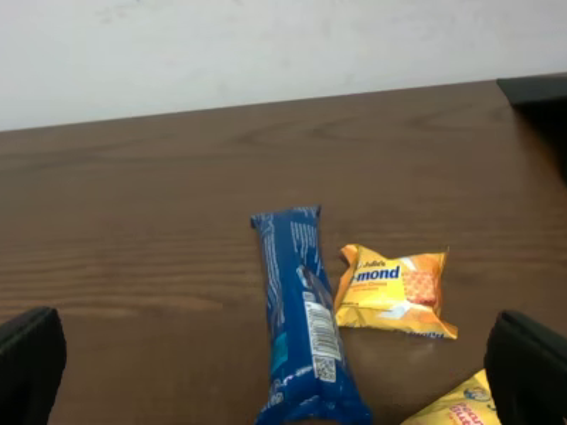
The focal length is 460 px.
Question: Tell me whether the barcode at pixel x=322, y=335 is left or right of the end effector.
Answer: Right, judging by the image.

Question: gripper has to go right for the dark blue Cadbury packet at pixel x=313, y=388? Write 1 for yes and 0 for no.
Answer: 1

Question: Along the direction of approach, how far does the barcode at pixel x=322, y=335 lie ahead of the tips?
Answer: I'd say 10.8 centimetres.

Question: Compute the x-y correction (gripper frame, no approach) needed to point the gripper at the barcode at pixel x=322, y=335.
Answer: You'd move 2.7 centimetres right and 11.2 centimetres down.

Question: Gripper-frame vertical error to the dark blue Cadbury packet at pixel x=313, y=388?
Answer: You'd move 12.1 centimetres down.

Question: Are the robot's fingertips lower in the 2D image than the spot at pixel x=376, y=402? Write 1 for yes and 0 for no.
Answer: 0.

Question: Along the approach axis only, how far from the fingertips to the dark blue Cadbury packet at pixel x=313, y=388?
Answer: Around 8.3 centimetres forward.

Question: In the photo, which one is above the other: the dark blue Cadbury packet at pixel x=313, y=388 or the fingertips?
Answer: The fingertips appear above the dark blue Cadbury packet at pixel x=313, y=388 in the photo.

